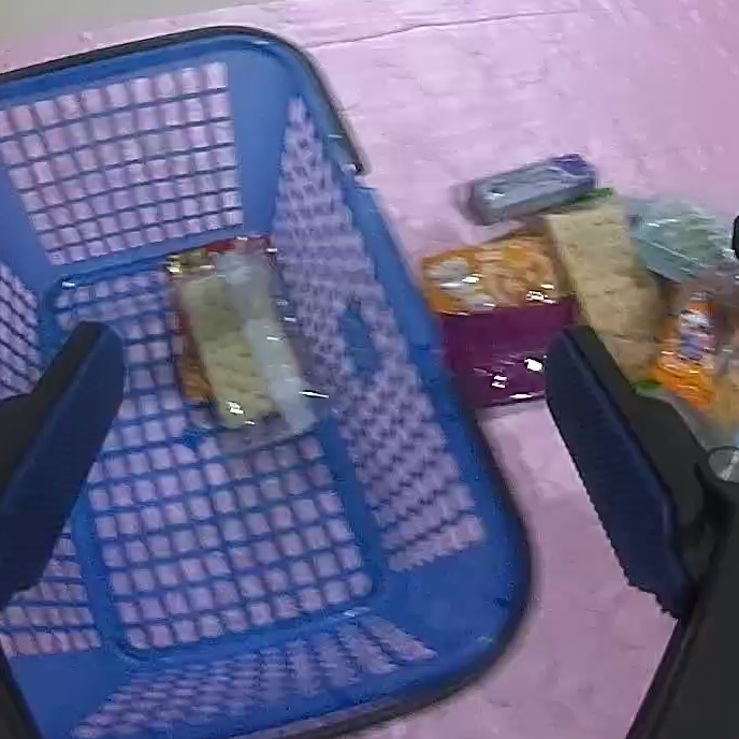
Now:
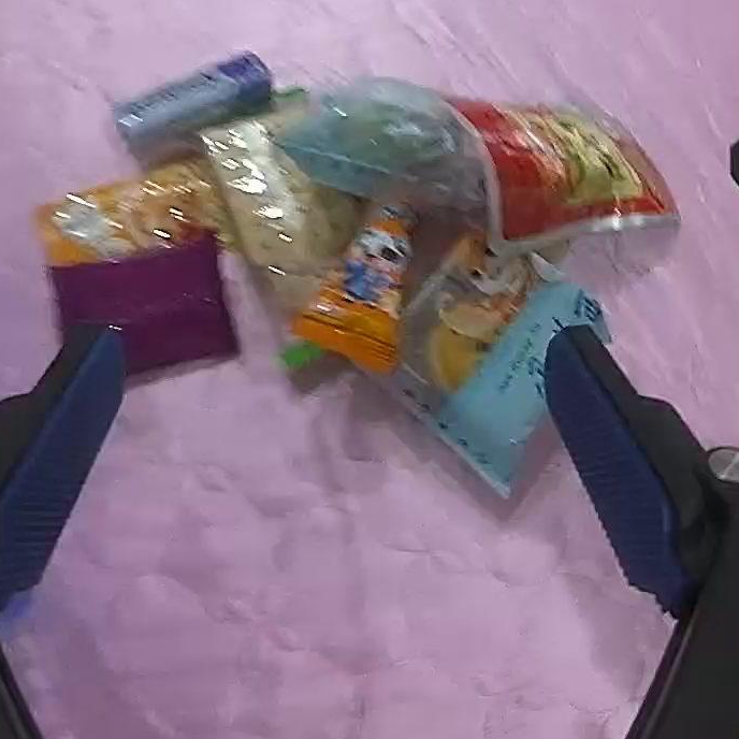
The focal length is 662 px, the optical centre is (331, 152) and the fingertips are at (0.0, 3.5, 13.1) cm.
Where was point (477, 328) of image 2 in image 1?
out of view
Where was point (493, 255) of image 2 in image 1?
out of view
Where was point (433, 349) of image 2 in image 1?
[720, 400]
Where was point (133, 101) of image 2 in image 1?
[492, 180]
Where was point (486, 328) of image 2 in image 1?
out of view
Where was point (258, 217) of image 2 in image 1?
[593, 290]
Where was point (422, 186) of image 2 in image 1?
[726, 280]
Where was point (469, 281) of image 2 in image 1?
out of view
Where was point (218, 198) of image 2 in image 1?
[558, 270]
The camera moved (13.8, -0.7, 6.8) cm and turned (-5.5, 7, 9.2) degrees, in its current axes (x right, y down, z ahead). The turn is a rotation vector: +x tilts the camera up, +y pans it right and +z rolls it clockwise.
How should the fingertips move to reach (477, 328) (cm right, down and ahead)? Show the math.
Match in image 1: out of view, so can't triangulate
Depth ≈ 23.8 cm
Right of the camera ≈ 5.5 cm
Down from the camera ≈ 6.6 cm
From the fingertips = (right, down, depth) − fingertips = (5.5, 6.6, 23.8) − (0.0, 3.5, 13.1) = (5.5, 3.1, 10.7) cm
Between the fingers? no
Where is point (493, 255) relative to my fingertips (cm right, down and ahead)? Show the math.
Match in image 1: out of view, so can't triangulate
Depth ≈ 25.1 cm
Right of the camera ≈ 6.3 cm
Down from the camera ≈ 4.0 cm
From the fingertips = (right, down, depth) − fingertips = (6.3, 4.0, 25.1) − (0.0, 3.5, 13.1) = (6.3, 0.5, 12.0) cm
Between the fingers? no
